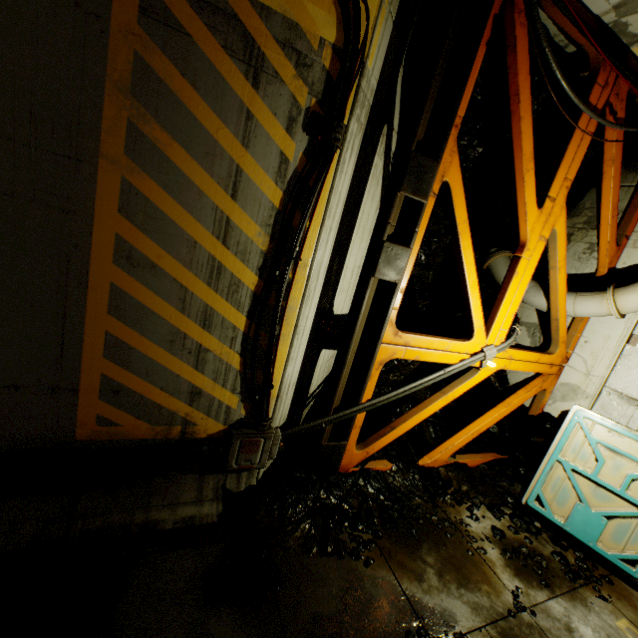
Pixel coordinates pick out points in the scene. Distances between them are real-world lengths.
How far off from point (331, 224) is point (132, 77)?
2214mm

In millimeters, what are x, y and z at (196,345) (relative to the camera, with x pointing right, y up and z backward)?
(-1347, -291, -3518)

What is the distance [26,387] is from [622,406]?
819 centimetres

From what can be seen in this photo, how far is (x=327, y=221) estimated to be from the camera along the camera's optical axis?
11.9 ft

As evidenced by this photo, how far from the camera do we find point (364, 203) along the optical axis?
465cm

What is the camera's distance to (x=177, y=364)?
11.5 ft

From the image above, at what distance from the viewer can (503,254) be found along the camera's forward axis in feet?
22.5

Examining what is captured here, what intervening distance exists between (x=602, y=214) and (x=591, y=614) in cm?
596

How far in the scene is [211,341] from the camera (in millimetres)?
3564

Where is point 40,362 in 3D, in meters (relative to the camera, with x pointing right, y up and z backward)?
(-2.64, -0.41, -3.02)

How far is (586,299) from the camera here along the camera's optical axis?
221 inches

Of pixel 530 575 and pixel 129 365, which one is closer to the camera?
pixel 129 365

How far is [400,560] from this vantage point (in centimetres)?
409

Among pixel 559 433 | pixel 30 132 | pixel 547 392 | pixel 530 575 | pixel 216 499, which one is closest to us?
pixel 30 132

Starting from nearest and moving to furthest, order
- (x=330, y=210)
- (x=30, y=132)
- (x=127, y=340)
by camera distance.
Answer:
(x=30, y=132) < (x=127, y=340) < (x=330, y=210)

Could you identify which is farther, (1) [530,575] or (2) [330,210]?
(1) [530,575]

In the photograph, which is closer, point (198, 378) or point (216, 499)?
point (198, 378)

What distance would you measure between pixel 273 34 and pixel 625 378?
22.9 ft

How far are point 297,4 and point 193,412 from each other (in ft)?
13.8

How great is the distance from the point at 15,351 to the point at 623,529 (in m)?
8.10

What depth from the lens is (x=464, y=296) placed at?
495 cm

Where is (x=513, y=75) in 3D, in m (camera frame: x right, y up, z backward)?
(2.42, 3.02, -3.96)

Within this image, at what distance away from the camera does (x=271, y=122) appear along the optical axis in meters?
3.07
